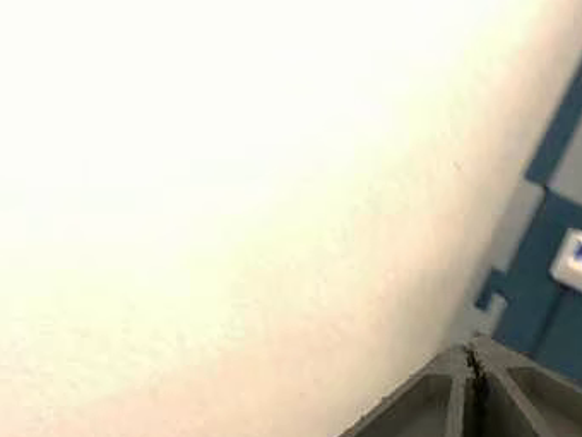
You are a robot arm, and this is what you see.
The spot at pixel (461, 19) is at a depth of four hundred one millimetres.
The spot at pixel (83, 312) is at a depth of three hundred eighty-six millimetres.
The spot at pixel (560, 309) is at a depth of two hundred sixty-six millimetres.
